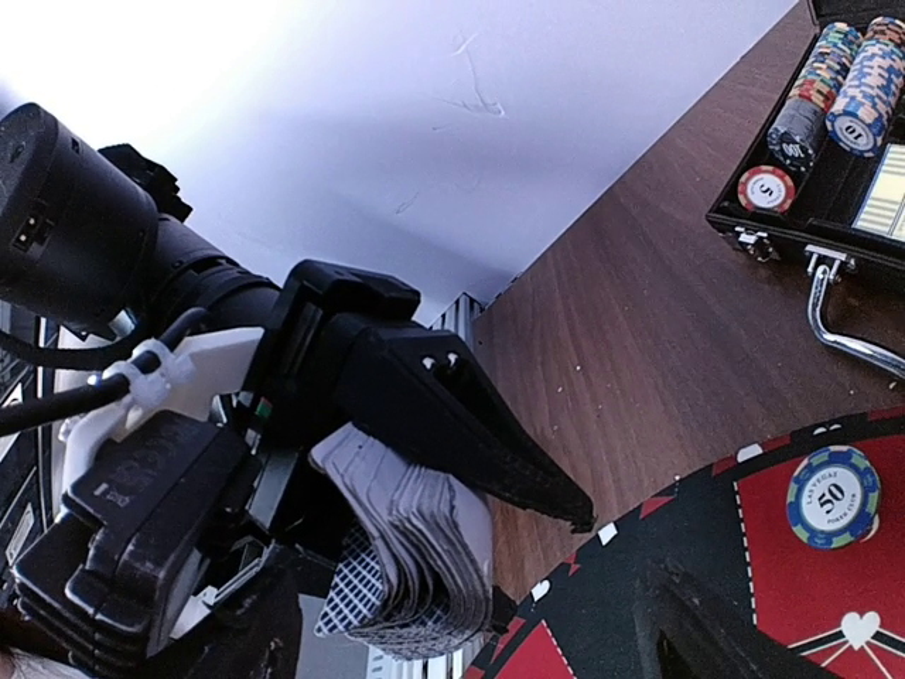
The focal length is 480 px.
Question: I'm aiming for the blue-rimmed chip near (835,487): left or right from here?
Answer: right

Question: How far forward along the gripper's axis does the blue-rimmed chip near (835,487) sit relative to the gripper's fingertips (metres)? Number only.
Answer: 0.043

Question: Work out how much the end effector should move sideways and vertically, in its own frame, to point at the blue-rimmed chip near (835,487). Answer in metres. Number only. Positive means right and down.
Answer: [0.145, 0.023]

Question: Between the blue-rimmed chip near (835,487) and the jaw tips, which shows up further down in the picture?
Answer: the jaw tips

